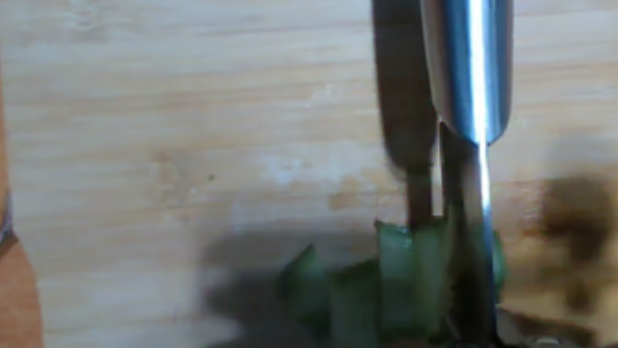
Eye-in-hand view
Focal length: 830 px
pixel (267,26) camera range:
11.2 in
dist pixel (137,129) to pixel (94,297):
2.3 in
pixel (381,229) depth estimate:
11.3 in
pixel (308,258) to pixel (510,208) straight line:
2.9 in
